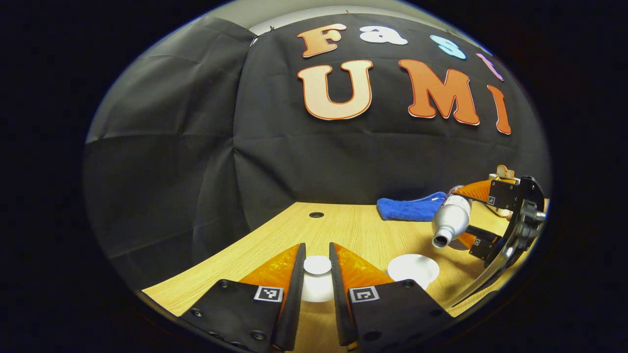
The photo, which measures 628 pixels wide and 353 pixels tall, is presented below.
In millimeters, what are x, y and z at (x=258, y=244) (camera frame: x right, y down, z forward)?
(-139, 185, 345)

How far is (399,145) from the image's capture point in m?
0.539

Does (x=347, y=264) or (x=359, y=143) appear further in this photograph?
(x=359, y=143)

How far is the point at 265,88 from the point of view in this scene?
60.7 cm

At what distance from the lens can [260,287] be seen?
2.41 inches

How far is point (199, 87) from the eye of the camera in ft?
1.259

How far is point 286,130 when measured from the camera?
64.7 centimetres

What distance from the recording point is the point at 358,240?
370 millimetres

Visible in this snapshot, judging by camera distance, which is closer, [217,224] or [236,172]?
[217,224]

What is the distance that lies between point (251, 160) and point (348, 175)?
0.440 meters

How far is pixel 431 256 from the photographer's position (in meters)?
0.236

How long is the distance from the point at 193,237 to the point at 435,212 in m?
0.864

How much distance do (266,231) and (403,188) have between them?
554 mm

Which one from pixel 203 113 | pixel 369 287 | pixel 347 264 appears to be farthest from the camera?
pixel 203 113

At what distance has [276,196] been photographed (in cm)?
74.2

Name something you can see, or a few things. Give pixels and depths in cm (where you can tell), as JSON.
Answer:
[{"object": "white teacup lid", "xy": [316, 280], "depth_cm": 8.8}, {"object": "open white teacup", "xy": [412, 267]}, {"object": "coaster", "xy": [459, 243]}, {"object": "water bottle", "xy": [449, 223]}, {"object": "wooden table", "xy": [353, 228], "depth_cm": 45.3}, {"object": "blue cloth", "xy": [407, 208], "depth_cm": 48.6}]

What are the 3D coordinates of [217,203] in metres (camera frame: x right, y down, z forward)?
(-0.401, 0.115, 0.554)

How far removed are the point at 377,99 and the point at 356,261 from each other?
24.63 inches
